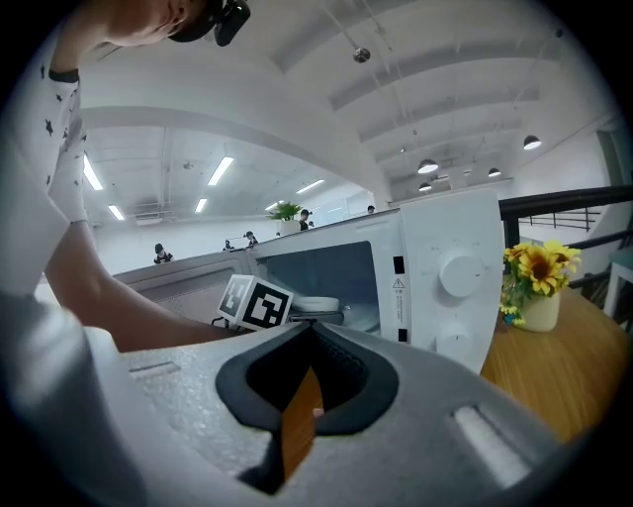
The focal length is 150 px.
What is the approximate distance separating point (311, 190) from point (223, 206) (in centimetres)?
326.1

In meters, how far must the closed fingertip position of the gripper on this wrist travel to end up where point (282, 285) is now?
0.351

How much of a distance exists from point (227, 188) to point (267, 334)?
518.9 centimetres

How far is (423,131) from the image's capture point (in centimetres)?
274.9

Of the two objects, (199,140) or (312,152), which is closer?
(312,152)

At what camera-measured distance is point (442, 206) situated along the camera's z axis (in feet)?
0.354

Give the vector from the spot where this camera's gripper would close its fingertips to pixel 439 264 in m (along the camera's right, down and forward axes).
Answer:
(0.124, -0.041, 0.010)

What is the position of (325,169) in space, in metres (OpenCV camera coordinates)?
(0.174, -1.401, 2.365)

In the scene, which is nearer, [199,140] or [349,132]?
[199,140]

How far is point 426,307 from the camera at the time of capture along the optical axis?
130 millimetres

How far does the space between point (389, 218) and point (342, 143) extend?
325.9cm

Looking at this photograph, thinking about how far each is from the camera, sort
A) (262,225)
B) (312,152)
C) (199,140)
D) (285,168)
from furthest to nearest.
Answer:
(262,225)
(285,168)
(199,140)
(312,152)

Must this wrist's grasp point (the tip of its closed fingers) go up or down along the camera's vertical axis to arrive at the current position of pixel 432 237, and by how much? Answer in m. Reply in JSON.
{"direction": "up", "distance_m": 0.067}

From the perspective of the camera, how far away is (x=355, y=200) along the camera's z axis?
4750 mm

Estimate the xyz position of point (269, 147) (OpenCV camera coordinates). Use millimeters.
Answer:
(-538, -1220, 1494)

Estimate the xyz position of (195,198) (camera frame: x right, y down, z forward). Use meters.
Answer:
(-3.928, -1.735, 3.952)

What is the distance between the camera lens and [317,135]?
1.971 m

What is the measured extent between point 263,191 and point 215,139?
8.539 ft

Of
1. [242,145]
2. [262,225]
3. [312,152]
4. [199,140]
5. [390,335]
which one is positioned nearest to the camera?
[390,335]

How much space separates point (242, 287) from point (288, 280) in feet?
0.926

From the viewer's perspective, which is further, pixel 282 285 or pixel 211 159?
pixel 211 159

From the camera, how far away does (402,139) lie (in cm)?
316.8

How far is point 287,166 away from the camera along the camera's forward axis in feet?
12.492

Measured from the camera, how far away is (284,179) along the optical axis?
4399 mm

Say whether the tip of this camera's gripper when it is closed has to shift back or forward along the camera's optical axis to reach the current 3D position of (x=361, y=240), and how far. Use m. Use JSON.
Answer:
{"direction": "forward", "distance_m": 0.088}

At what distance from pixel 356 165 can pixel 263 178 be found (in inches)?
107.46

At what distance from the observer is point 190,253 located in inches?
171.43
